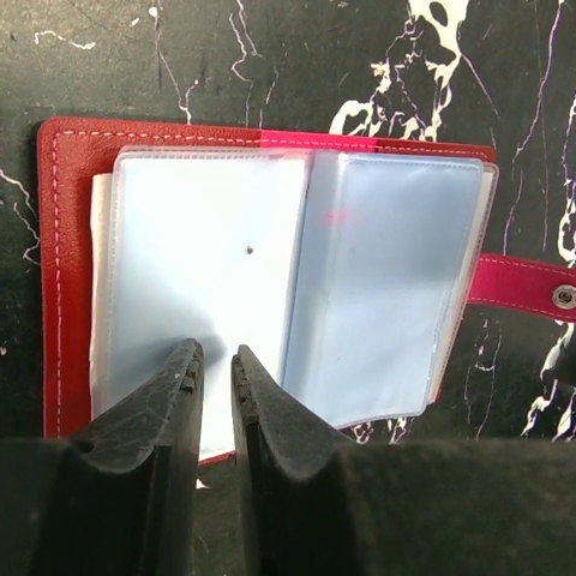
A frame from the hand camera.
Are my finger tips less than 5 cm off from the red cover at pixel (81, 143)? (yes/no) no
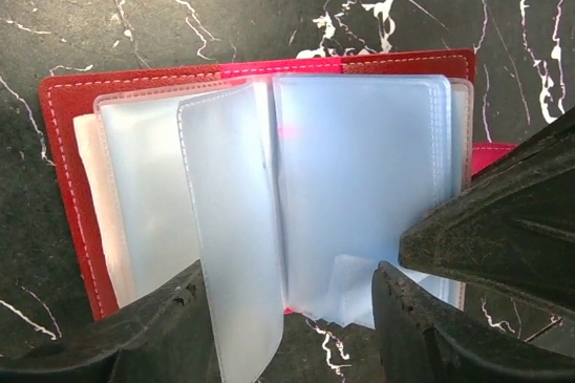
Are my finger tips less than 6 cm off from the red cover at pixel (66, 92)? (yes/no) no
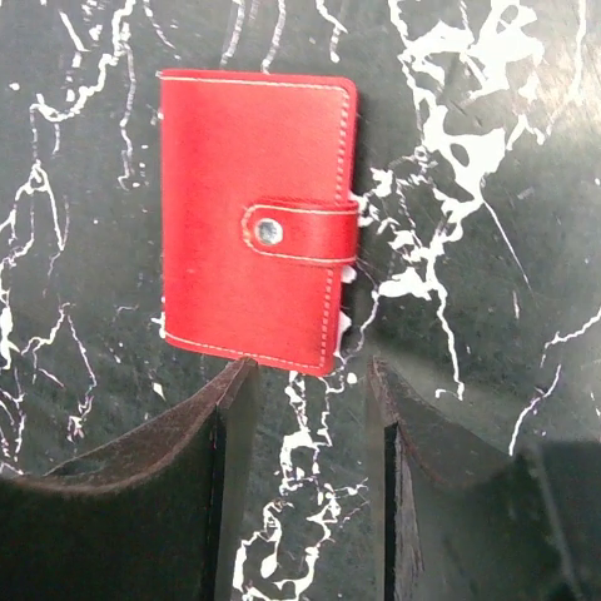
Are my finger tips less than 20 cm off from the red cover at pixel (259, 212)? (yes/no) yes
